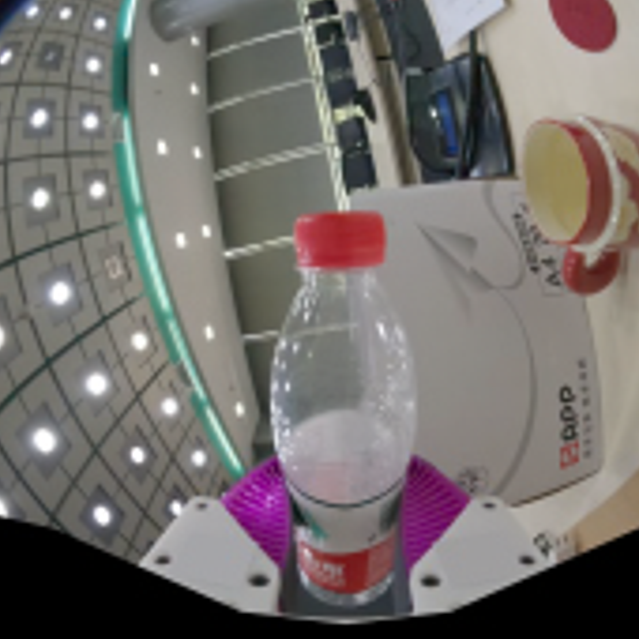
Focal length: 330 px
Of the cream cup located at (607, 193) and pixel (234, 351), the camera is closer to the cream cup located at (607, 193).
Measured in 3D, the distance from the cream cup located at (607, 193) to pixel (234, 351) is 16.7 ft.
The distance of pixel (580, 389) from pixel (242, 310) is about 17.7 ft.
